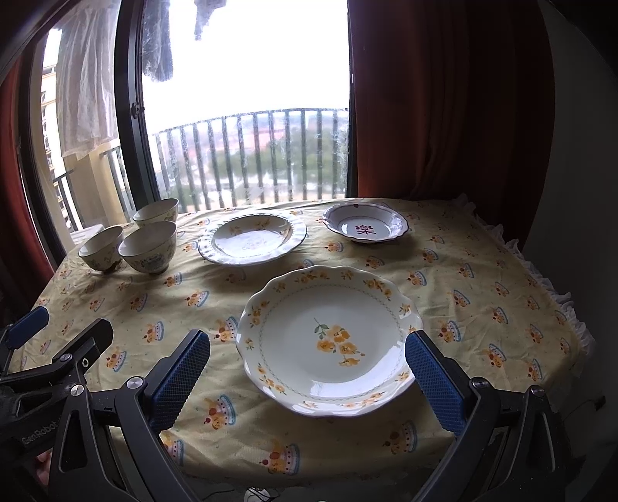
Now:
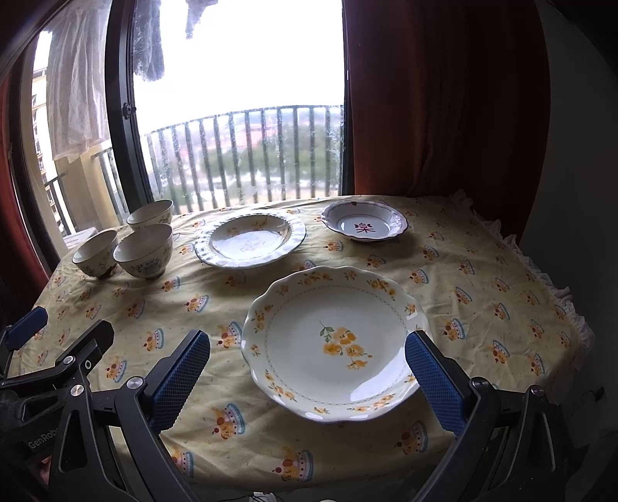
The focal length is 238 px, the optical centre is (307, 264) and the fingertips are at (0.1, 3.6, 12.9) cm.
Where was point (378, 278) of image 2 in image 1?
[375, 278]
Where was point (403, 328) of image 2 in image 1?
[397, 328]
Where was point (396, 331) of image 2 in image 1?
[390, 330]
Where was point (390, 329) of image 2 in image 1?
[384, 328]
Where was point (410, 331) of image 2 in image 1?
[406, 330]
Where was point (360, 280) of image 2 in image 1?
[356, 279]
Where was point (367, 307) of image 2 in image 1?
[362, 307]
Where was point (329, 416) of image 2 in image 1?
[317, 411]
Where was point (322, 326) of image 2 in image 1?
[317, 323]
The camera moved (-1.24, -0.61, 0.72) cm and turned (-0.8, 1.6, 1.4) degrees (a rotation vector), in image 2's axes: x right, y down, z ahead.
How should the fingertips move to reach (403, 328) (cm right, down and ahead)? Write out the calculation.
In image 1: (397, 328)
Lens distortion: too large to triangulate
Depth by eye ≈ 26.6 cm
Right of the camera ≈ 11.7 cm
Down from the camera ≈ 7.8 cm
From the fingertips = (right, down, depth) − fingertips = (11.7, 7.8, 26.6) − (0.1, 3.6, 12.9) = (11.6, 4.2, 13.7) cm
Is that point where the fingertips would close? no
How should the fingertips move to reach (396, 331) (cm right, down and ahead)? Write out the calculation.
In image 1: (390, 330)
Lens distortion: too large to triangulate
Depth by eye ≈ 26.8 cm
Right of the camera ≈ 10.9 cm
Down from the camera ≈ 8.1 cm
From the fingertips = (right, down, depth) − fingertips = (10.9, 8.1, 26.8) − (0.1, 3.6, 12.9) = (10.8, 4.5, 13.9) cm
Is that point where the fingertips would close? no
